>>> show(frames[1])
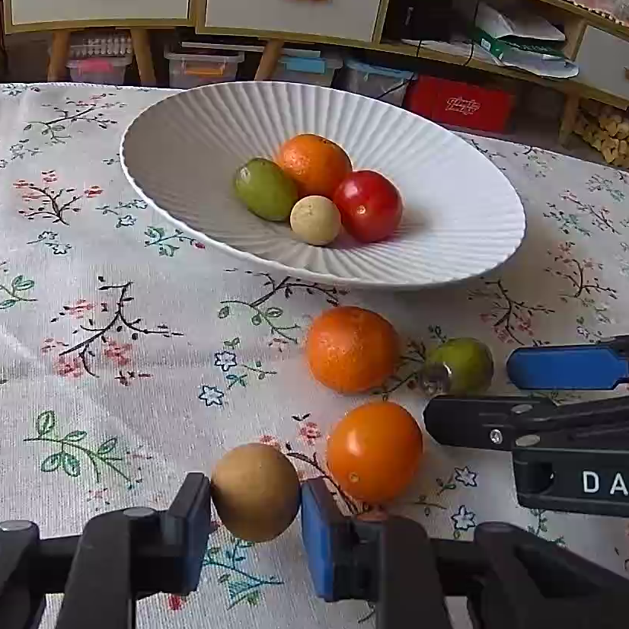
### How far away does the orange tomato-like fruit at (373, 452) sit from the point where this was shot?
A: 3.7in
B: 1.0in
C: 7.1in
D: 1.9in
C

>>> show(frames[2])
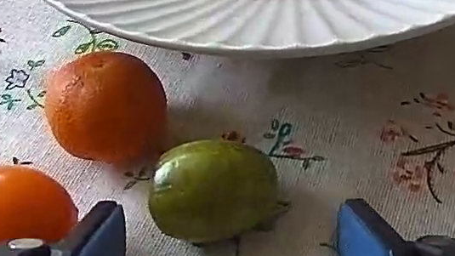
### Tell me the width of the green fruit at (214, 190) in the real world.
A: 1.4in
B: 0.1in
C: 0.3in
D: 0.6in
A

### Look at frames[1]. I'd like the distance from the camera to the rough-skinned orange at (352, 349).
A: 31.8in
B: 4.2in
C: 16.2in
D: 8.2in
D

